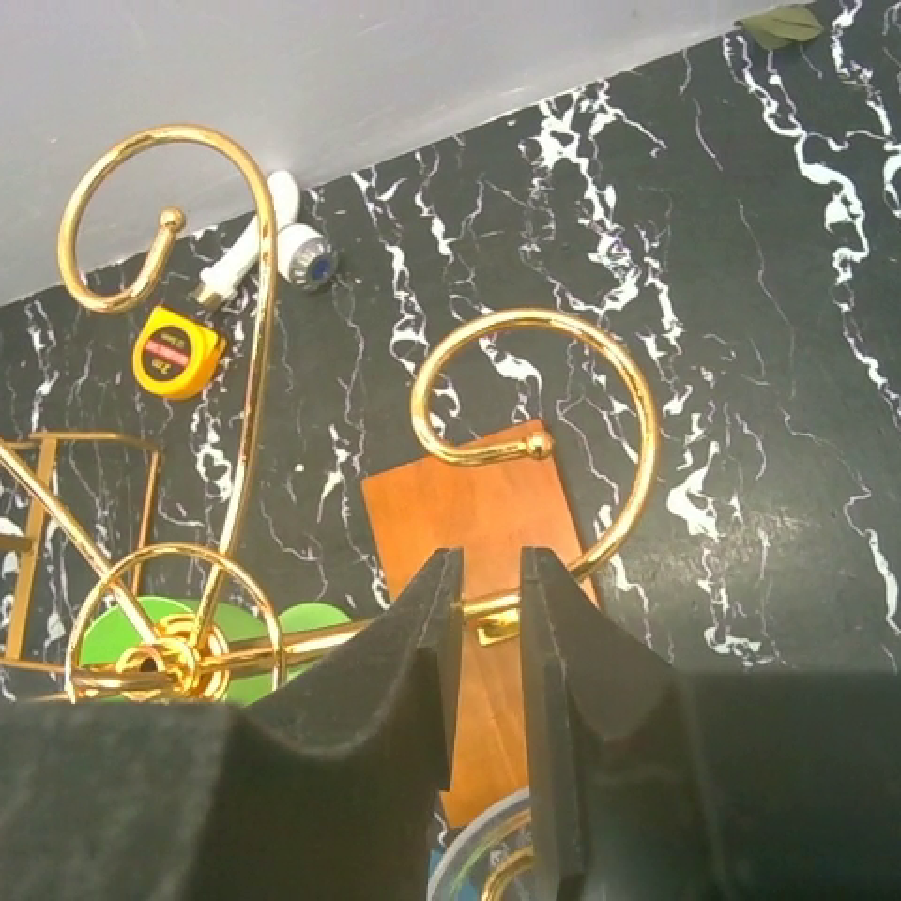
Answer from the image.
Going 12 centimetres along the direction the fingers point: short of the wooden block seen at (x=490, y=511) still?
Yes

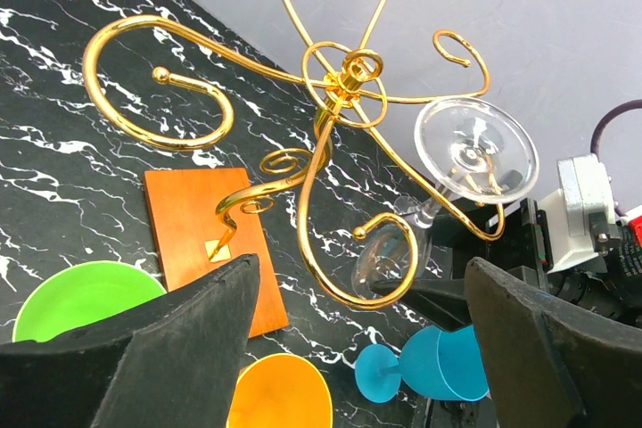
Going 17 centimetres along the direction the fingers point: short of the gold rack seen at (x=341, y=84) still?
No

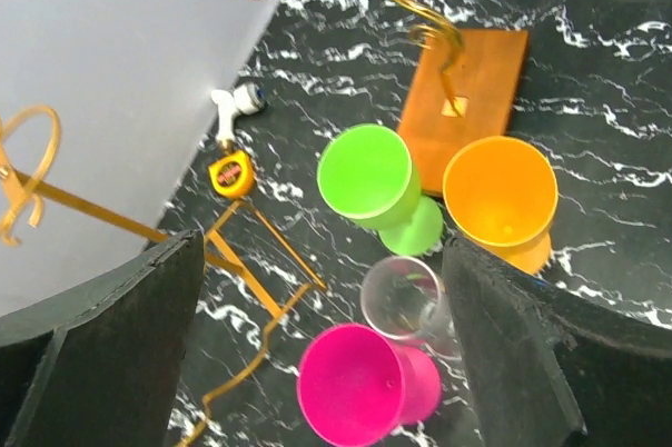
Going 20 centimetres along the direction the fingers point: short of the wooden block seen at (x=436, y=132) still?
Yes

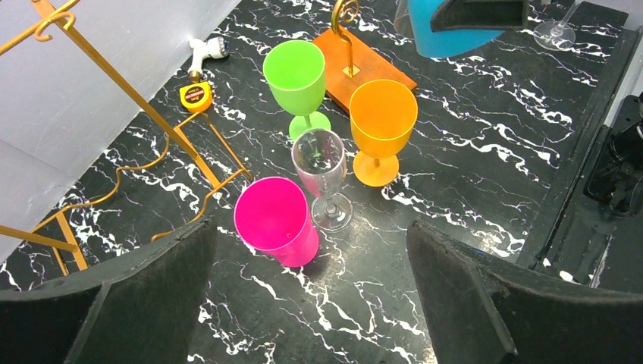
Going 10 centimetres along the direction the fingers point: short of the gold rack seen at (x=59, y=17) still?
Yes

